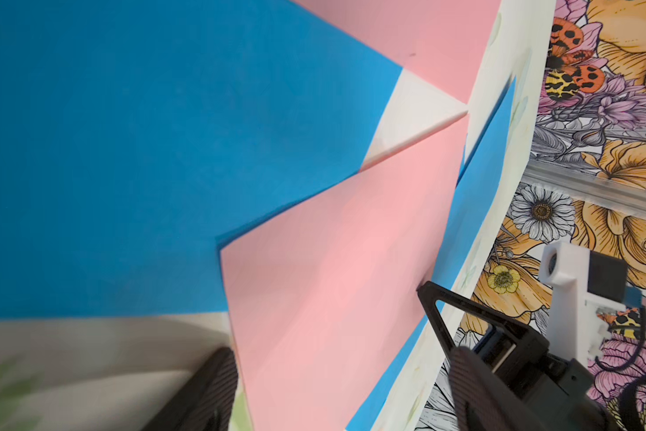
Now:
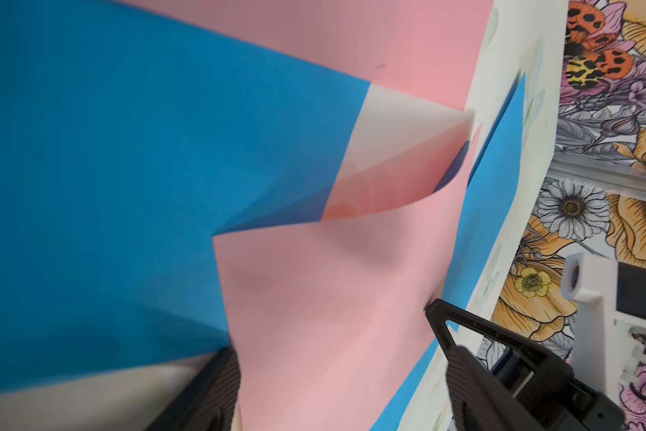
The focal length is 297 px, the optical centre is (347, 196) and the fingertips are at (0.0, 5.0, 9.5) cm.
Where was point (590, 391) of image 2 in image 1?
[563, 361]
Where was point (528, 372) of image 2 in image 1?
[510, 345]
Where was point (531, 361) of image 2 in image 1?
[513, 335]
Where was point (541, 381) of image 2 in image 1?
[521, 352]
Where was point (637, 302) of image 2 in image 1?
[605, 285]
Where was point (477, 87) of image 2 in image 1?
[479, 83]
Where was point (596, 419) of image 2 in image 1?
[569, 381]
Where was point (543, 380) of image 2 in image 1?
[524, 351]
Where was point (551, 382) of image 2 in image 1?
[530, 353]
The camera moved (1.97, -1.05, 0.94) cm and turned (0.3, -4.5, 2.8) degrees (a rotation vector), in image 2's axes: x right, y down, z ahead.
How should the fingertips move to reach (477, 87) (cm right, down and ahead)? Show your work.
Same point in image 1: (479, 83)
Lens distortion: small
Without the rotation = (479, 83) rotated by (-0.3, 4.5, -2.8) degrees = (502, 73)
Parallax in x = 502 − 477 = 25 px
Pixels from centre = 502 − 347 = 155 px
Depth = (focal length × move right − pixels from centre × move ahead) / parallax = (297 × 1.97 − 155 × 0.94) / 25 = (585.09 − 145.7) / 25 = 439.39 / 25 = 17.6 cm
Right of the camera ≈ 7.7 cm
Down from the camera ≈ -6.0 cm
From the fingertips = (right, down, depth) − fingertips = (7.7, -6.0, 17.6) − (0.0, 5.0, 9.5) = (7.7, -11.0, 8.1) cm
Between the fingers? no
